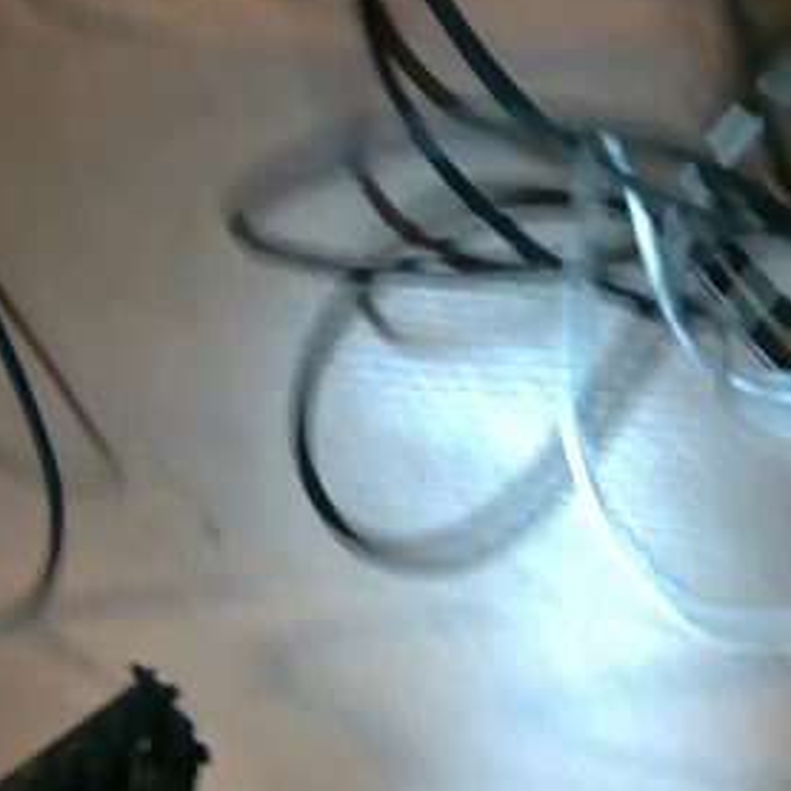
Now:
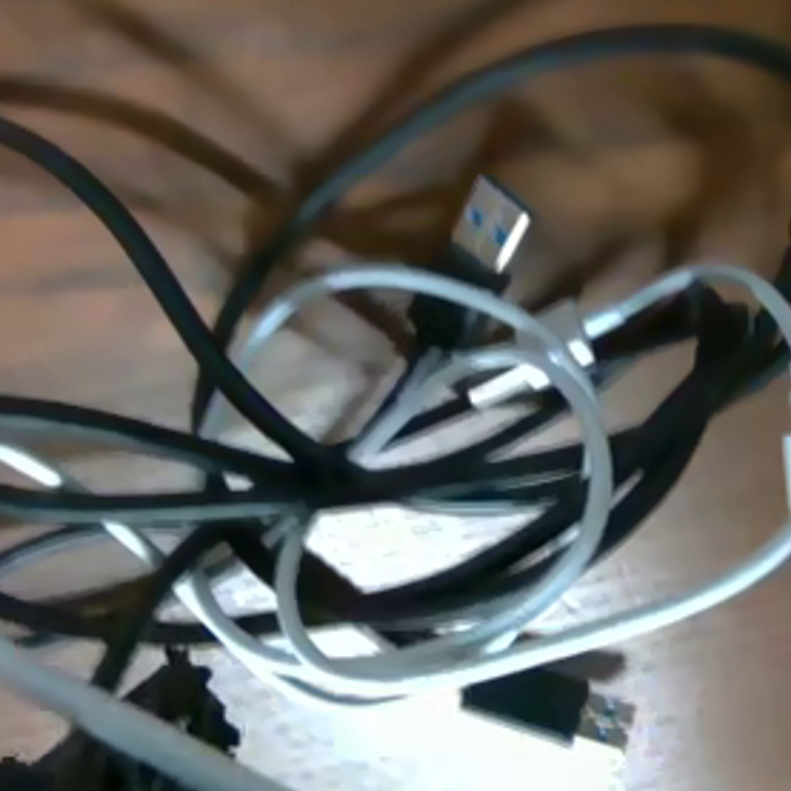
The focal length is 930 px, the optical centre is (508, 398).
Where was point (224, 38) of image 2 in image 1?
out of view
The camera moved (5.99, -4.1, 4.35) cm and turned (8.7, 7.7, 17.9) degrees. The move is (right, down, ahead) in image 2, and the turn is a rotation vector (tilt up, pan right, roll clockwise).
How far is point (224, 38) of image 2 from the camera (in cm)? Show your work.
Match in image 1: out of view, so can't triangulate
Depth ~ 16.8 cm
